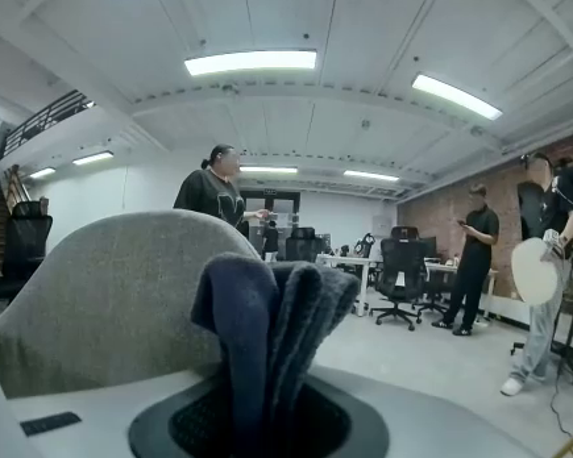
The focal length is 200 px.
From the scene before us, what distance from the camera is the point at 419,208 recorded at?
198.77 inches

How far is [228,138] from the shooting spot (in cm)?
385.8

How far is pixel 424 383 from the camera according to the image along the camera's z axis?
1.104 m

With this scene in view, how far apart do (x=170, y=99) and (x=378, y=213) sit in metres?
5.570

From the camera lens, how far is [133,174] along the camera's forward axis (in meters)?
3.599

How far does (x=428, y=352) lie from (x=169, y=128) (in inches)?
199.75

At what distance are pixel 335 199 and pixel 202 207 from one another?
16.063 ft

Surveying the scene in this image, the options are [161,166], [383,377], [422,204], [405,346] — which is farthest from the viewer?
[422,204]

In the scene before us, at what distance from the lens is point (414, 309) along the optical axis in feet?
9.818

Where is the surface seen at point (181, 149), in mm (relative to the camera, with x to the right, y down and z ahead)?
(-2118, -1723, 3716)

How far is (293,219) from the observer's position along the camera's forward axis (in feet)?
18.676

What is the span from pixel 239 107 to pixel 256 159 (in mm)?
1770

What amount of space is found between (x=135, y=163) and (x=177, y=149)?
1062mm

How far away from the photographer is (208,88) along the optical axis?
95.51 inches

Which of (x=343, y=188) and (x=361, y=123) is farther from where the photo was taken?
(x=343, y=188)

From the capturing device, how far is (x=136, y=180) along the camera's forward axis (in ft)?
11.761

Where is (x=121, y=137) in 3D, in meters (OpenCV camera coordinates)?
(-3.278, -2.049, 3.196)

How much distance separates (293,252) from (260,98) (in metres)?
2.217

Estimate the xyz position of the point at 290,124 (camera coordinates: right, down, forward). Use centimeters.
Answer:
(9.7, -187.2, 344.6)

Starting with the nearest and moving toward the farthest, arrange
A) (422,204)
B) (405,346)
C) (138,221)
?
(138,221), (405,346), (422,204)

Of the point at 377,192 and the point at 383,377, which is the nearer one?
the point at 383,377

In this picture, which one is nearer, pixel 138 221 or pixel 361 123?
pixel 138 221

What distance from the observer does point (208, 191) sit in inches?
50.08
